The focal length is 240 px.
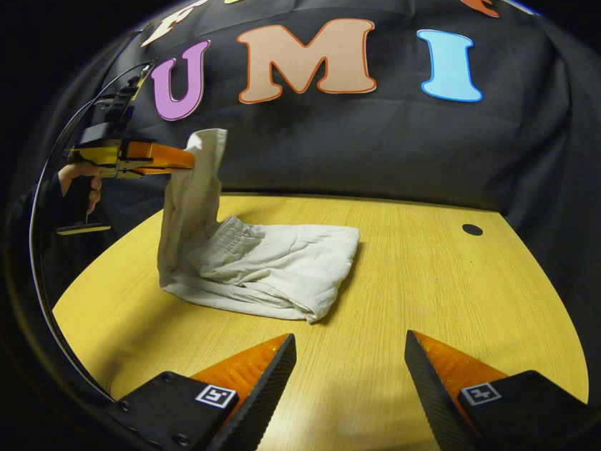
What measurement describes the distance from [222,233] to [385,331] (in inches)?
12.60

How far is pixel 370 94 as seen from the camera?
46.6 centimetres

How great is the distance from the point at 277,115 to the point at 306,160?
6.71 inches

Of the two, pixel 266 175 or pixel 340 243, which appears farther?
pixel 266 175

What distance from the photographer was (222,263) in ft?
1.242

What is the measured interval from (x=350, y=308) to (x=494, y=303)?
0.787 ft

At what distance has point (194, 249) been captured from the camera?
15.42 inches

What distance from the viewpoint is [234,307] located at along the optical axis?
32.4 centimetres

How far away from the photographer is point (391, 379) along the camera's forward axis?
0.189m

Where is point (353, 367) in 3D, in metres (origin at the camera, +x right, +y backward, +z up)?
(0.053, -0.215, -0.189)

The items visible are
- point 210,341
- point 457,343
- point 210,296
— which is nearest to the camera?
point 457,343

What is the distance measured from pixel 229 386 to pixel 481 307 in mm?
358

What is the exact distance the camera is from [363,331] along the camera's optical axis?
263 mm

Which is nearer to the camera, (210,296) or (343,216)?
(210,296)

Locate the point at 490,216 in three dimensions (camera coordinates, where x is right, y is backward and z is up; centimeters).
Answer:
(53.7, -49.1, 4.2)

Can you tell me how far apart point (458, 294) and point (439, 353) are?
0.860ft

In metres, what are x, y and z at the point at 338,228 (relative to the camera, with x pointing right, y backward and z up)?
(0.073, -0.434, -0.005)

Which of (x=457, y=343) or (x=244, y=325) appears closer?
(x=457, y=343)

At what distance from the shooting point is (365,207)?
0.600 metres

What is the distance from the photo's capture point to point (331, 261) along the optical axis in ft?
1.161

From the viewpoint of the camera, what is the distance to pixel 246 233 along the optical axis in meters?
0.427

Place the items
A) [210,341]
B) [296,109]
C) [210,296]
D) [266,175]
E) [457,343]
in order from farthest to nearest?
[266,175] > [296,109] > [210,296] > [210,341] > [457,343]

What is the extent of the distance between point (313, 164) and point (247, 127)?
0.772 ft
